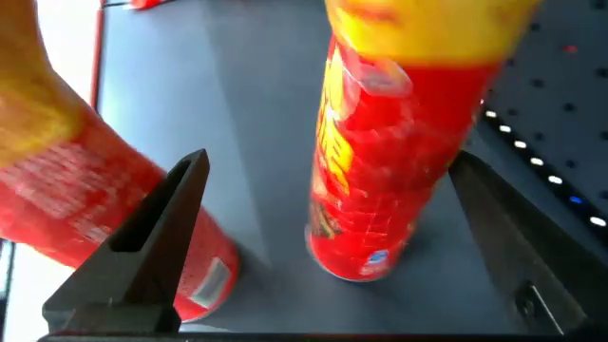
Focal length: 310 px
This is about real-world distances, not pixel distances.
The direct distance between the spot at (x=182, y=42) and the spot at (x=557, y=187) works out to 40.5 cm.
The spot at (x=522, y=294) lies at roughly 7.9 cm from the camera.
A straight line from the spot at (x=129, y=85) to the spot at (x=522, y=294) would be 37.4 cm long.
